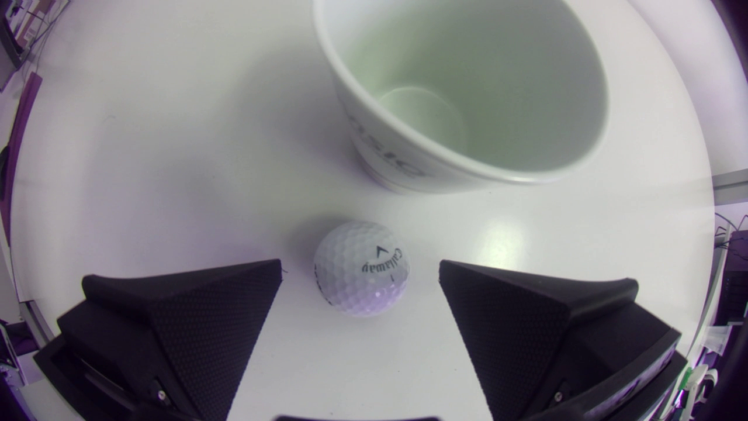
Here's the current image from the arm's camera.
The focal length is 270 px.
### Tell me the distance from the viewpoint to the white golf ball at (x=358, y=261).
about 9.7 centimetres

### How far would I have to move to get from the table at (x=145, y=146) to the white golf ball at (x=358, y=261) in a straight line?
about 17.2 centimetres

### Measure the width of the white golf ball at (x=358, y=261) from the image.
about 3.7 centimetres

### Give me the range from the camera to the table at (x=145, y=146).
about 14.2 centimetres

